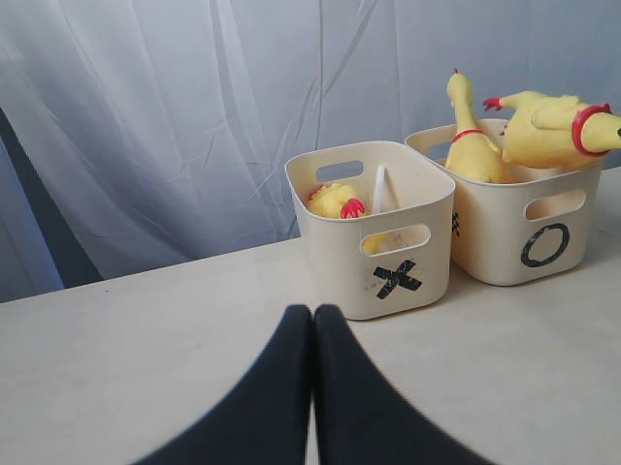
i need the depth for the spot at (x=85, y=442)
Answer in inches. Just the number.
18.2
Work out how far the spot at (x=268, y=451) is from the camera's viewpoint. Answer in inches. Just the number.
2.4
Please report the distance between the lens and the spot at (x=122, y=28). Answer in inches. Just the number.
29.6
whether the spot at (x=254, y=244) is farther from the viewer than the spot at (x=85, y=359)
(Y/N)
Y.
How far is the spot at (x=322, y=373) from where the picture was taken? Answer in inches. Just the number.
3.4
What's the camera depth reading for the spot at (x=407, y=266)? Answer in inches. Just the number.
21.1
